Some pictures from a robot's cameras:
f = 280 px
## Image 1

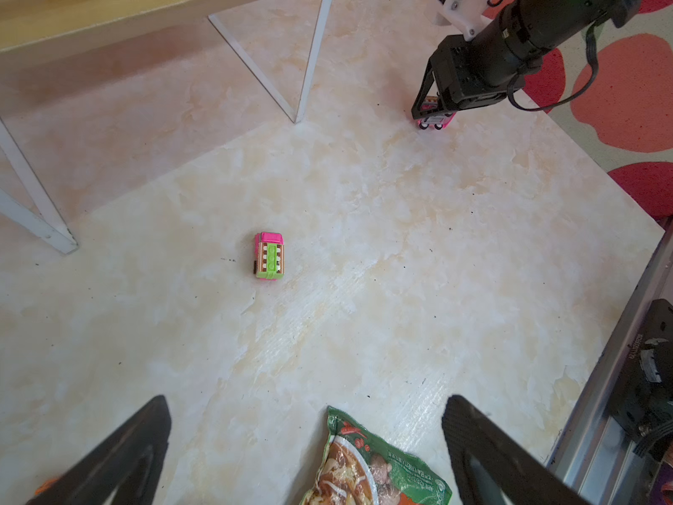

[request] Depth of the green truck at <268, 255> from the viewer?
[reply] 26.3cm
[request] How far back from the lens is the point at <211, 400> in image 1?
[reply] 23.8cm
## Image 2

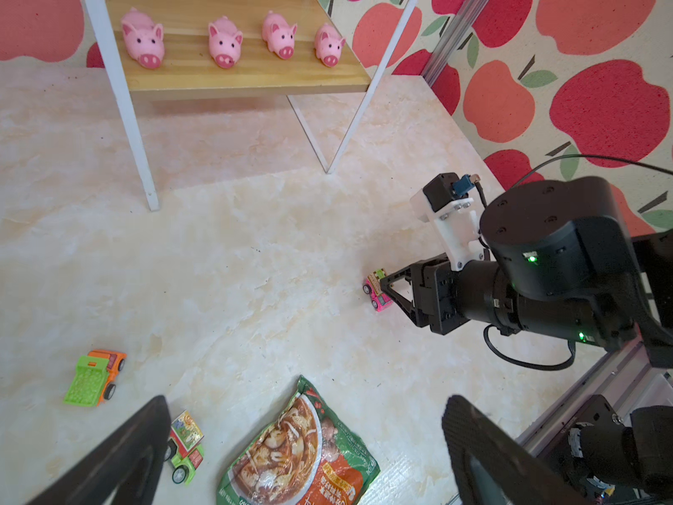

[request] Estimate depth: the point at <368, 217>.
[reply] 49.0cm
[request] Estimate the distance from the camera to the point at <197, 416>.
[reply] 28.3cm
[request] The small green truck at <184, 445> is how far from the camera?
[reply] 24.8cm
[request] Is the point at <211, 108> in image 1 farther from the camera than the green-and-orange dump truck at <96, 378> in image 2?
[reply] Yes
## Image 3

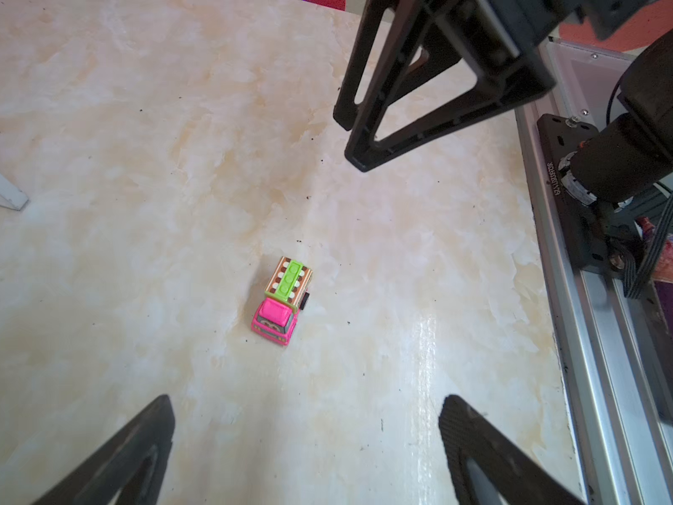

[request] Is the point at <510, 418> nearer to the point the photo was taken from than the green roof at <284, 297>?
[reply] No
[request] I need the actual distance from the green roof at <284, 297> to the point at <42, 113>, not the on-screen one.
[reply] 30.9cm
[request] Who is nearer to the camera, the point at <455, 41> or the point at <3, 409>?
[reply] The point at <455, 41>
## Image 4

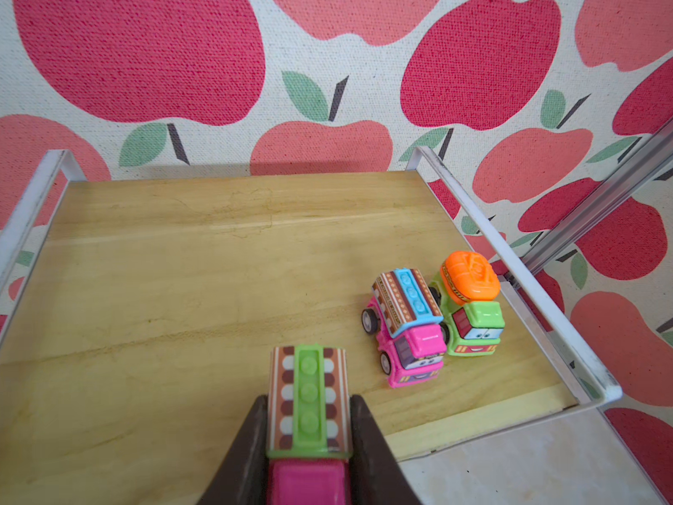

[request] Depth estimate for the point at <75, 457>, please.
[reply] 10.6cm
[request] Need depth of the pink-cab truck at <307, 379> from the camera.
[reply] 8.9cm
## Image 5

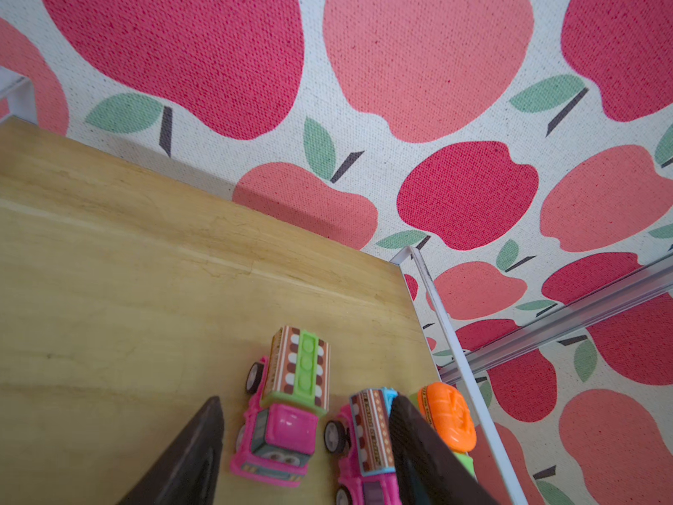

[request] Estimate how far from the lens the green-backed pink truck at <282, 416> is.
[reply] 10.4cm
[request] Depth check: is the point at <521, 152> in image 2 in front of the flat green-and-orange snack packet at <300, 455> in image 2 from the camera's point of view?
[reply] No
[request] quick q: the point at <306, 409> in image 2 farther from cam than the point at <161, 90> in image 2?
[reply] Yes
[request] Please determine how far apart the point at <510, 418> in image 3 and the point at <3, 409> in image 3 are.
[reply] 33.3cm
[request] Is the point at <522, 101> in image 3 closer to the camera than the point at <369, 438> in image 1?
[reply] Yes
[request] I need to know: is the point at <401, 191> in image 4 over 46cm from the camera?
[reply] No
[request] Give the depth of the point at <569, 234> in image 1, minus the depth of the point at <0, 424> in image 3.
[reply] 29.4cm
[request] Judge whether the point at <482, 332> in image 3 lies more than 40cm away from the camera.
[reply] No
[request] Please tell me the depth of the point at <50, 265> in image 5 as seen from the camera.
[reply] 10.8cm
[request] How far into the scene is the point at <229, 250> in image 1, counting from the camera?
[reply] 28.5cm
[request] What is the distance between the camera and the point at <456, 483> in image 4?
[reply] 43.7cm
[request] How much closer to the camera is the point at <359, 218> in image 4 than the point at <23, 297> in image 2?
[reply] 3.8cm
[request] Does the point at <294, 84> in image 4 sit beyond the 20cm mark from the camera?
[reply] Yes
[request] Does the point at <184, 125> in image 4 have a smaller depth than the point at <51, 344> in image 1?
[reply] No
